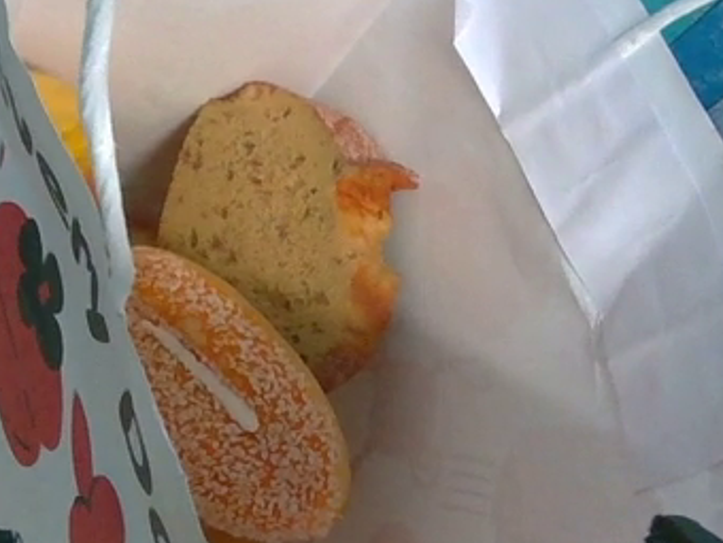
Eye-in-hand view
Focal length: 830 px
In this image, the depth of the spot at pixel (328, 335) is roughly 27.6 centimetres.
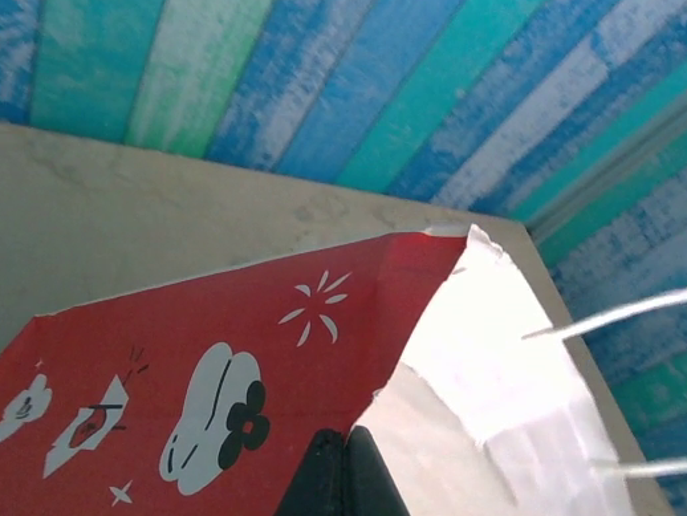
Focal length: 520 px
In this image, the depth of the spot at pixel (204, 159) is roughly 64.4 centimetres.
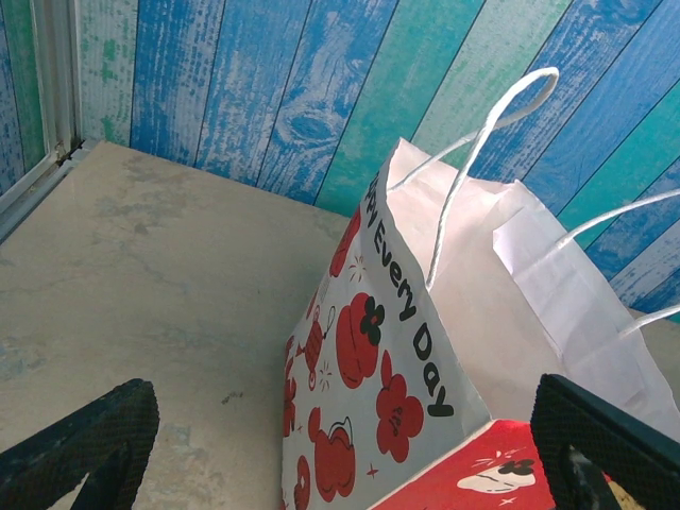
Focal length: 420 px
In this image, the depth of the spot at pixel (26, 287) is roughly 39.0 centimetres.
